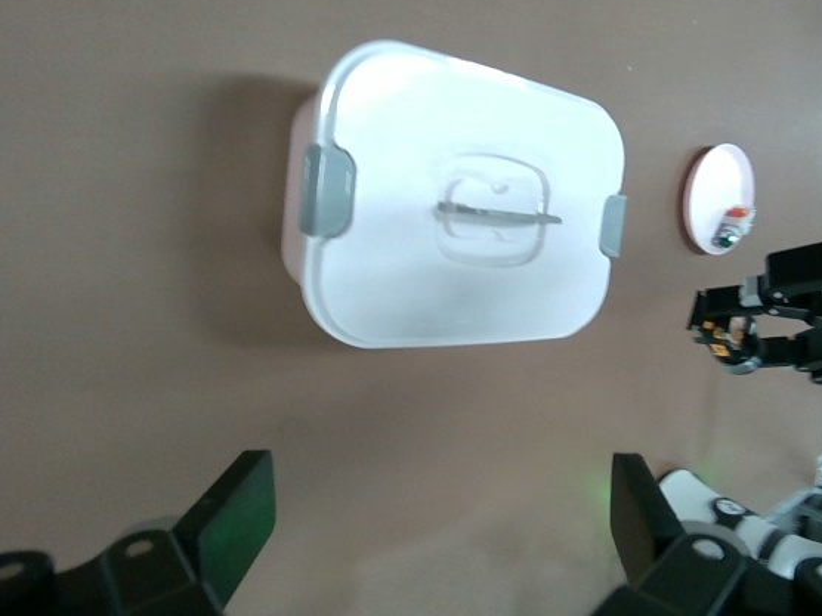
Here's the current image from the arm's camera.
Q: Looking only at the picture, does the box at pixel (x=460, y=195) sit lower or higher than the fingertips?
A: higher
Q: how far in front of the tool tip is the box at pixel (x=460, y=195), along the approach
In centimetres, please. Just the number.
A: 32.2
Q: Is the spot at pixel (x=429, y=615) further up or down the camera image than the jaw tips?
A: down
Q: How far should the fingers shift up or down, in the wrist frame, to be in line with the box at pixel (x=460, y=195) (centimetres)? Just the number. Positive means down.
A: -9.4
